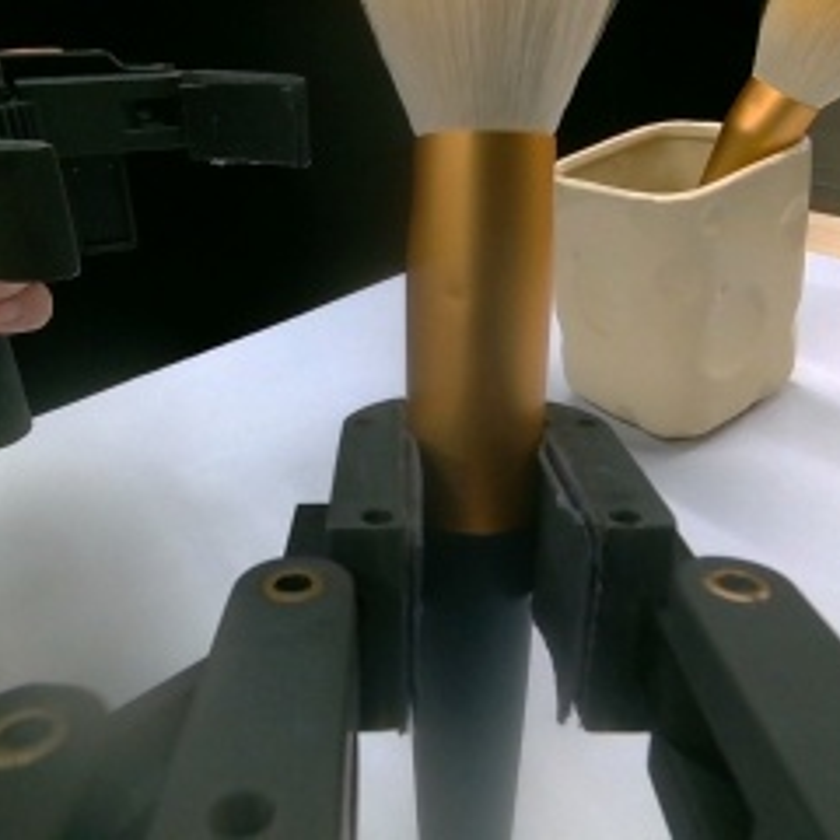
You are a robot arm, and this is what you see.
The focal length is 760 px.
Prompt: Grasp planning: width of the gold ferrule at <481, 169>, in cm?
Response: 1.4cm

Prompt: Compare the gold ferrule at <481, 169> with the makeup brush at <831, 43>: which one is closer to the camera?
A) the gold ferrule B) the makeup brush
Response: A)

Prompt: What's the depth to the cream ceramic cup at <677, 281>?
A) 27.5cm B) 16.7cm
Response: A)

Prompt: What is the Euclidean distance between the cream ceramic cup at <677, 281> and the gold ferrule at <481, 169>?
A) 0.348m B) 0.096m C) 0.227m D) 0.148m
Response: C)

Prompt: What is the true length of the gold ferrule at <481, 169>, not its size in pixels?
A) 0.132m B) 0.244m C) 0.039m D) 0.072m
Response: C)

